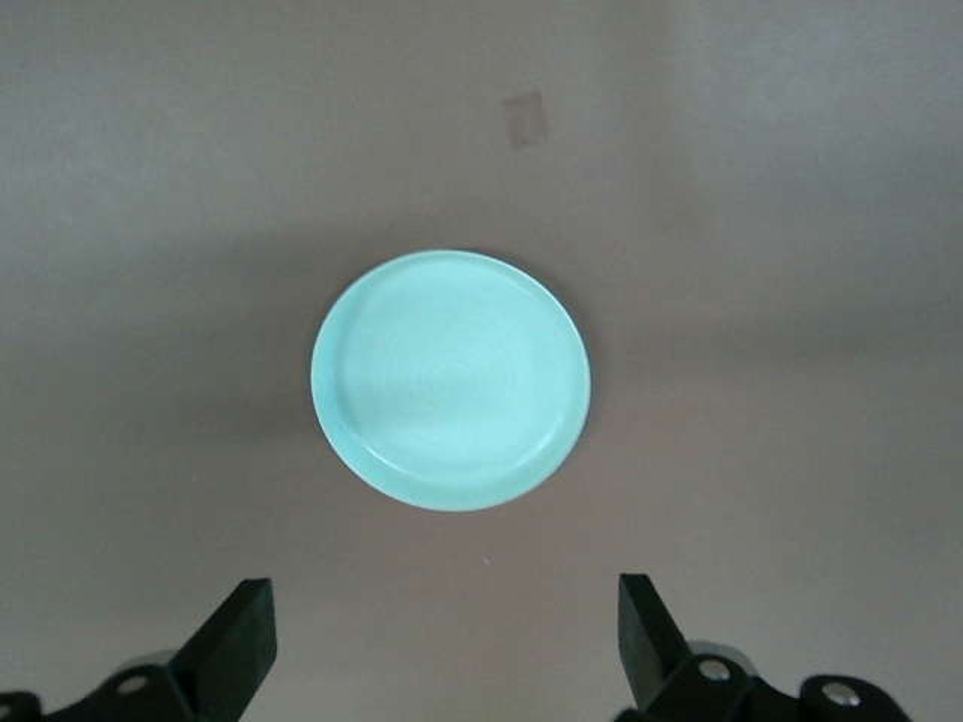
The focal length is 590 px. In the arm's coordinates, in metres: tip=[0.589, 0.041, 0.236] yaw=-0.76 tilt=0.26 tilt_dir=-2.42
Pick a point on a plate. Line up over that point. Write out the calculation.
Plate: pixel (449, 361)
Going straight down, the gripper lands at: (477, 337)
Offset right in the picture ≈ -0.020 m
Offset up in the picture ≈ -0.016 m
Picture right, in the arm's axes = (cos(yaw), sin(yaw)) = (cos(-0.76), sin(-0.76)) = (0.725, -0.689)
Picture up, in the arm's axes = (-sin(yaw), cos(yaw)) = (0.689, 0.725)
Move = offset right * picture right + offset up * picture up = -0.020 * (0.725, -0.689) + (-0.016) * (0.689, 0.725) = (-0.026, 0.002) m
Target = tip + move = (0.589, 0.041) + (-0.026, 0.002) = (0.563, 0.043) m
Distance to move = sqrt((-0.026)^2 + 0.002^2) = 0.026 m
Lined up already (within 0.02 m)? 0.026 >= 0.02, so no
